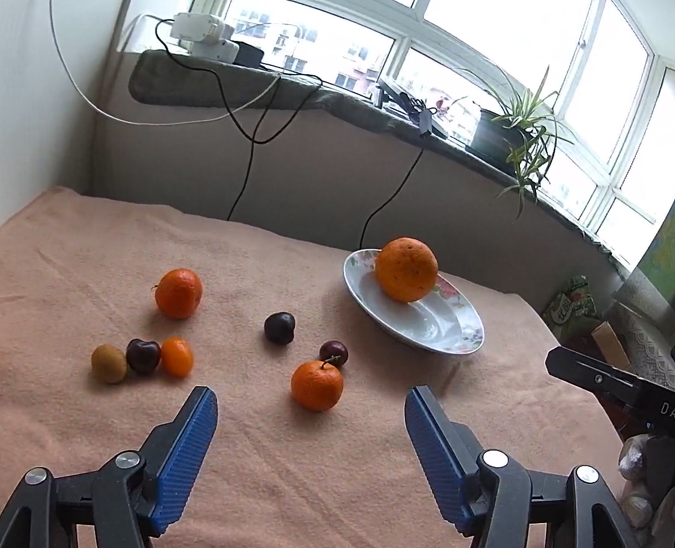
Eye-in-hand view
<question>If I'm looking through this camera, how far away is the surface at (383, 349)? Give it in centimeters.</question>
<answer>32.3</answer>
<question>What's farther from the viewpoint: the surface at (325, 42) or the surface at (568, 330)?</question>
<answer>surface at (325, 42)</answer>
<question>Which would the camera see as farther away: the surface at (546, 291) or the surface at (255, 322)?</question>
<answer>surface at (546, 291)</answer>
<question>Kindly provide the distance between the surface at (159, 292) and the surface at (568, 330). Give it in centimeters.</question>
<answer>101.4</answer>
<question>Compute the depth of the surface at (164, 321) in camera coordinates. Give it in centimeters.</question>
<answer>24.5</answer>
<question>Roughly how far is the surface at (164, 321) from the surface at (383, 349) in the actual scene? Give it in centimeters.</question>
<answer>20.2</answer>
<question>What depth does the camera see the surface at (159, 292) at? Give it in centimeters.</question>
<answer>23.8</answer>
